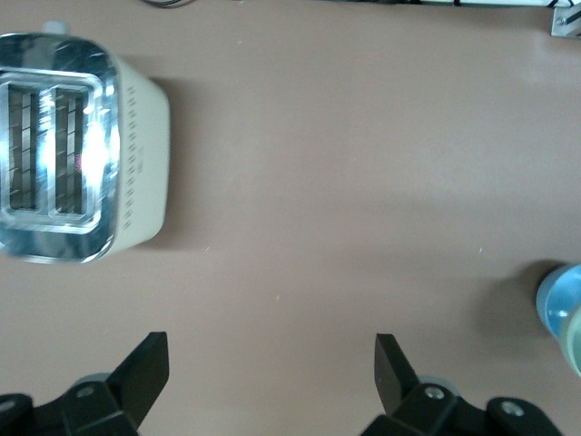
Operator: Can you tell if the surface at (452, 101) is more than 120cm away from the camera? Return a boolean.
Robot: False
Operator: Can you estimate how far the surface at (483, 142) is from the surface at (132, 38)?
Robot: 57.3cm.
Operator: What's the spatial distance between the surface at (126, 373) and the surface at (192, 306)?
Robot: 48.4cm.
Operator: Figure out the depth difference between the surface at (19, 315) and the closer surface at (54, 49)
Robot: 21.1cm.
Operator: Relative to the camera, is the surface at (126, 373) farther off than the surface at (192, 306)? Return a boolean.
Robot: False
Operator: How far off is the surface at (54, 49) from the surface at (452, 101)?
Robot: 53.3cm.
